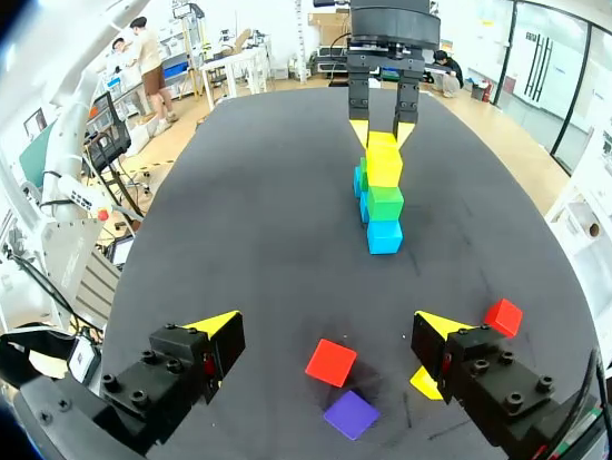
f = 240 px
What is the true 3D distance from the purple cube located at (349, 413) to the red cube located at (331, 363) (mm)? Roughly is fine. Answer: My estimate is 42 mm.
Can the hand, opened 21 mm, get around the green cube located at (385, 198)? Write 1 for yes and 0 for no. Answer: 0
For the log: distance between the blue cube located at (385, 235) and the green cube located at (385, 198) (mm)? Roughly is fine. Answer: About 38 mm apart.
How far away does the red cube located at (331, 363) sit from the point where this was shot (mm)? Roughly is fine. Answer: About 156 mm.
What's the depth of the green cube located at (385, 198) in this frame (mm)? Roughly is fine. Answer: I'd say 225 mm.
what is distance of the blue cube located at (385, 235) to the camera
[mm] Roughly is fine. Answer: About 235 mm.
